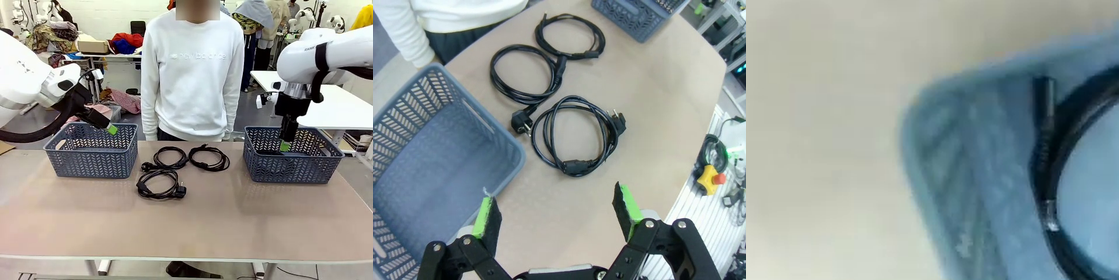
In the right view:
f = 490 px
From the viewpoint of this photo, pixel (1018,239) is 309 mm away.
The basket @ (968,260) sits 207 mm from the camera.
From the lens, pixel (995,188) is about 302 mm away.
The real-world distance between the basket @ (968,260) and pixel (788,188) is approximately 163 mm.
